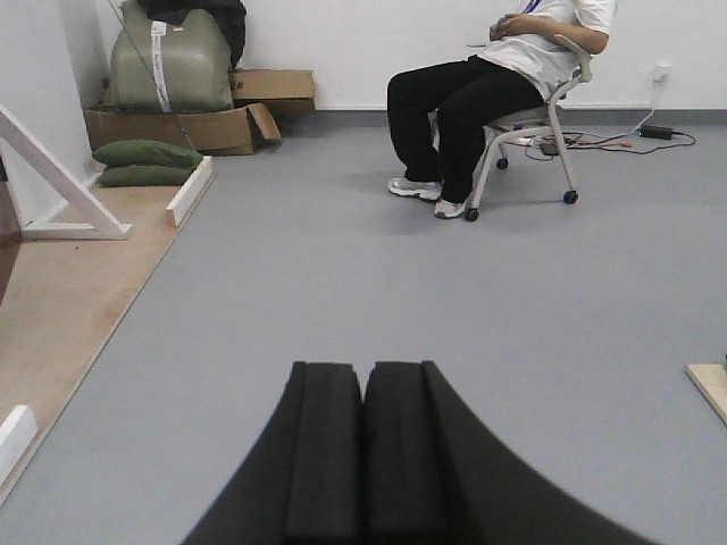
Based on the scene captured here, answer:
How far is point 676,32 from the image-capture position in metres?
3.28

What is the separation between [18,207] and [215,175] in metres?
0.91

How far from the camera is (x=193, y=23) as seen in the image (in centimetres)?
296.3

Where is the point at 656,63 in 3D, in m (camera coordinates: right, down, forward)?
(1.756, -1.152, 3.378)

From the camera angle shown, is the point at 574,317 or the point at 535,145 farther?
the point at 535,145

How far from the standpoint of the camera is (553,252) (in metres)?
2.08

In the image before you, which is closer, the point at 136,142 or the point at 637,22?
the point at 136,142

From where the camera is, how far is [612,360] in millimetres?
1536

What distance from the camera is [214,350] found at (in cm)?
157.5

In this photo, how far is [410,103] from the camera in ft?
7.94

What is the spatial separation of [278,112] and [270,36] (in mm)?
440

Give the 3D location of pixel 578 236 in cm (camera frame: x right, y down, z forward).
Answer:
(84.4, -7.4, 219.5)

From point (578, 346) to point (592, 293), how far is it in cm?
31.2

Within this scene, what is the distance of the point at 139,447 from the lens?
4.161 feet

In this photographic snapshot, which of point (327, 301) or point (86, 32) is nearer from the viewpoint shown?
point (327, 301)

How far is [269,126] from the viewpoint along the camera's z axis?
3.15m

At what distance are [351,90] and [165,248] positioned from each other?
1.81 m

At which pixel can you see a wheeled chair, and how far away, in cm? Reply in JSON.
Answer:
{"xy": [544, 125], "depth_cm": 228.4}
